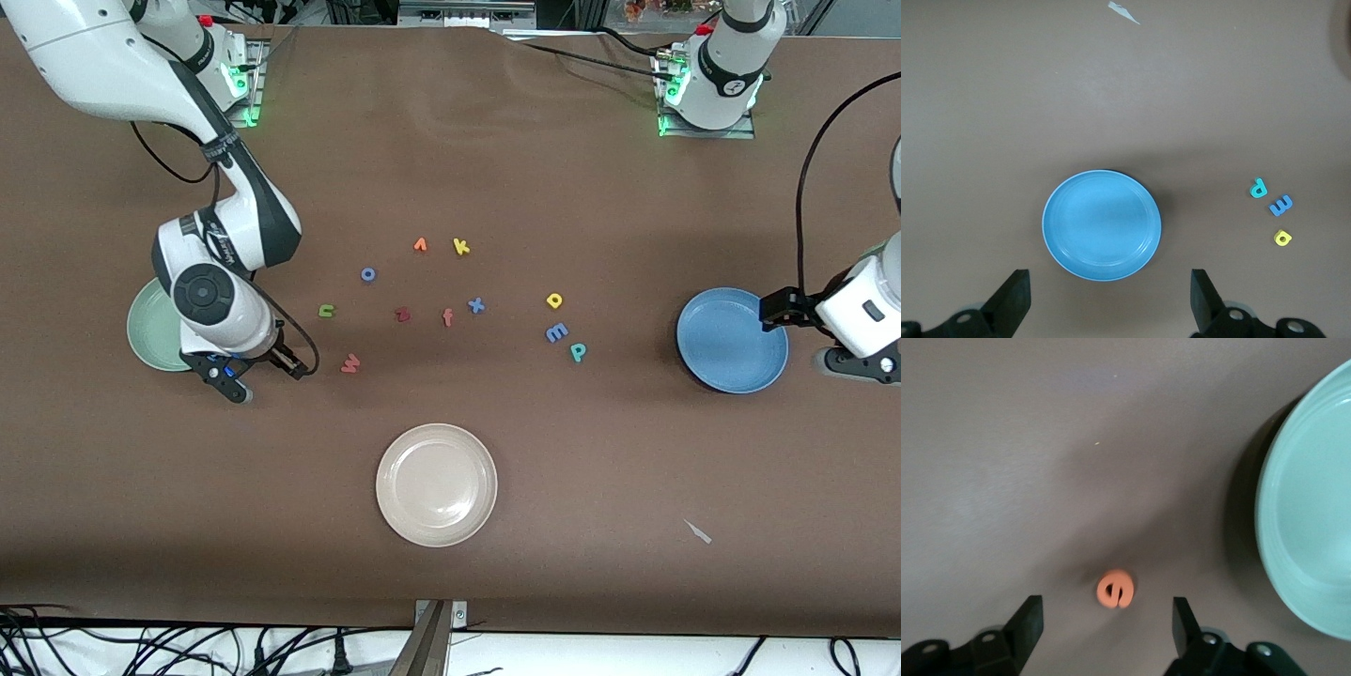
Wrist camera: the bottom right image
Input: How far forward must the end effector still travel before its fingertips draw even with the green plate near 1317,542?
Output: 3.4 centimetres
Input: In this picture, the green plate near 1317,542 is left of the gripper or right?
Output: Right
